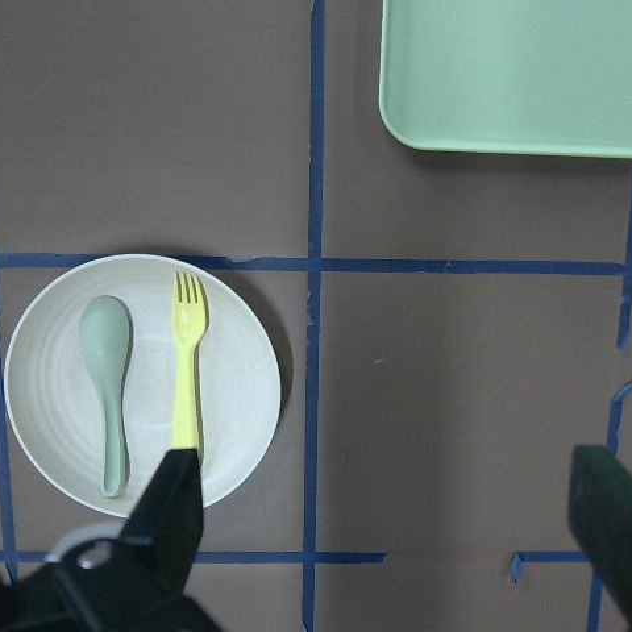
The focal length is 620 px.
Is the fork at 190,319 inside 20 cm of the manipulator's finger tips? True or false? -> False
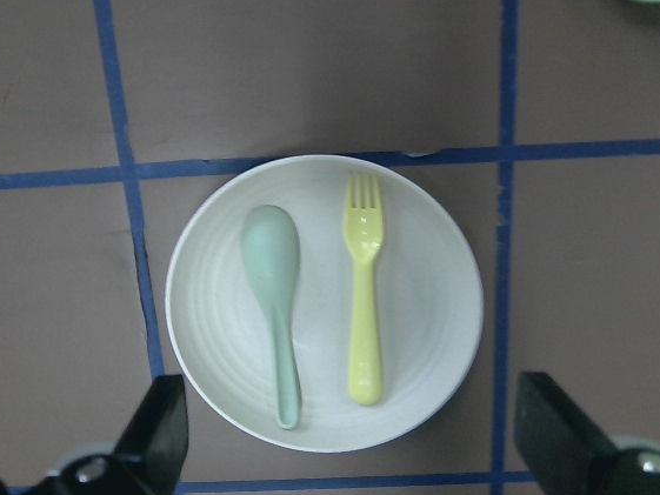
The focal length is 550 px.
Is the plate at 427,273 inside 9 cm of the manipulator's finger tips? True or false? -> False
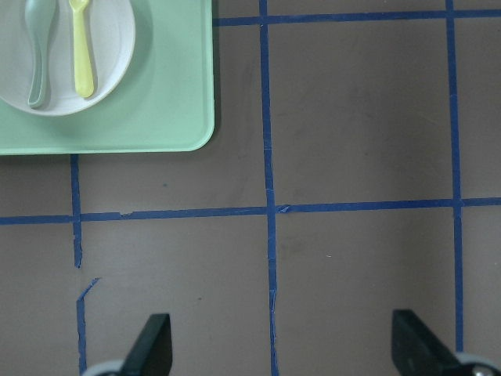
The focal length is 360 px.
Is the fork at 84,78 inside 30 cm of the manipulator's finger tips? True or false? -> False
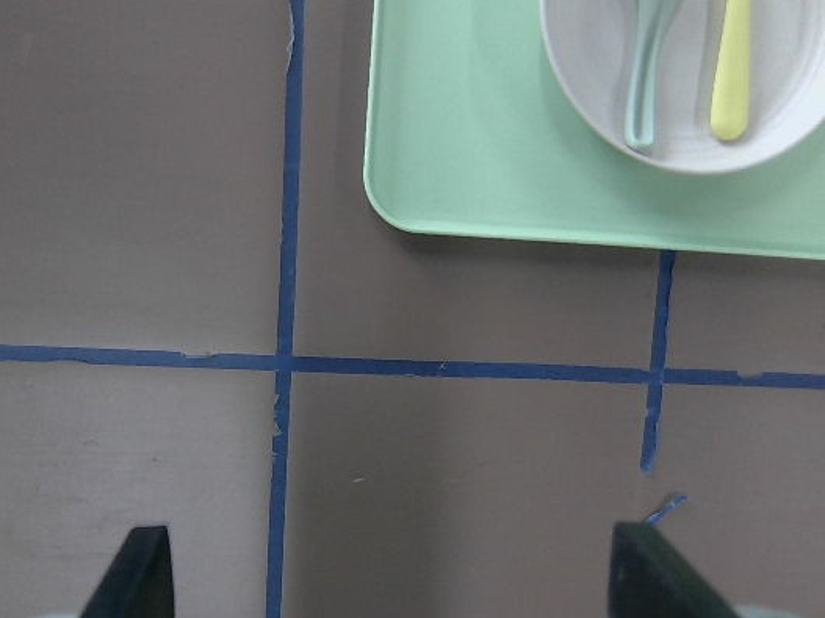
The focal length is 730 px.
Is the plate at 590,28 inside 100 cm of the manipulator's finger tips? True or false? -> True
